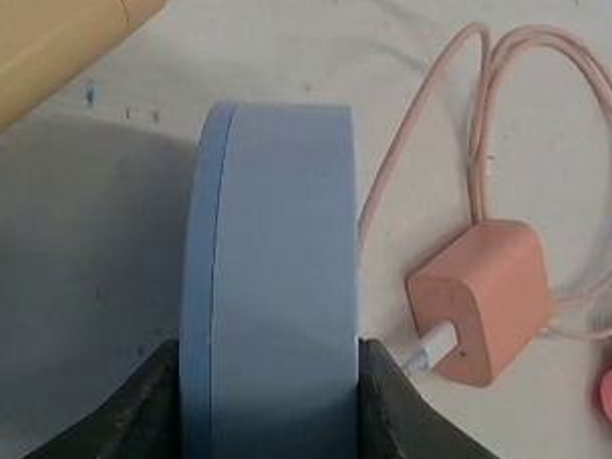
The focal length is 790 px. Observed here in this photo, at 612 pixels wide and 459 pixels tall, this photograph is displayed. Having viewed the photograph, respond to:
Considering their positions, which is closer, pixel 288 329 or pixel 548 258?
pixel 288 329

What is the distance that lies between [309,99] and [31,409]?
0.114 meters

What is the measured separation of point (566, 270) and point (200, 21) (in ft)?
0.653

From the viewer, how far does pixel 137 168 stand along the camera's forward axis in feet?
0.638

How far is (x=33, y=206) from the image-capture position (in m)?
0.177

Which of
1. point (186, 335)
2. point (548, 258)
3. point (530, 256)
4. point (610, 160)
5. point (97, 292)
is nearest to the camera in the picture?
point (186, 335)

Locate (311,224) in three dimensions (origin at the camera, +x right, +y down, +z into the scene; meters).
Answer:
(0.001, -0.001, 0.123)

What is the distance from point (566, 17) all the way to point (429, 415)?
266 millimetres

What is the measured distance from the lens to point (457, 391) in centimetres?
28.2

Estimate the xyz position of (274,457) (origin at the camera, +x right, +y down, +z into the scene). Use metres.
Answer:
(-0.005, 0.034, 0.118)

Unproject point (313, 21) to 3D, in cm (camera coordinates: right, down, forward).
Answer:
(0.2, -6.2, 23.2)

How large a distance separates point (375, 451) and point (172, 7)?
135 millimetres

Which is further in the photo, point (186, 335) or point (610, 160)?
point (610, 160)

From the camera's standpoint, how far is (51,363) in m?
0.181

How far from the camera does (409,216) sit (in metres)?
0.263

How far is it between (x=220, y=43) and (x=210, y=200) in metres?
0.097

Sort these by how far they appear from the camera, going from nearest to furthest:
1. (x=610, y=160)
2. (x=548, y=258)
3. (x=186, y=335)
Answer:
(x=186, y=335)
(x=548, y=258)
(x=610, y=160)

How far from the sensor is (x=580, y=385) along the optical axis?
1.112 feet

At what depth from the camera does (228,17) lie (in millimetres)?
211

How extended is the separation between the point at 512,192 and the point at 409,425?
0.217 metres

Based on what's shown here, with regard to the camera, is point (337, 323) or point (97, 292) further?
point (97, 292)

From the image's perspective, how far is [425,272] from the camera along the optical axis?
0.832 feet

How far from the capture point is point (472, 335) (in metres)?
0.251
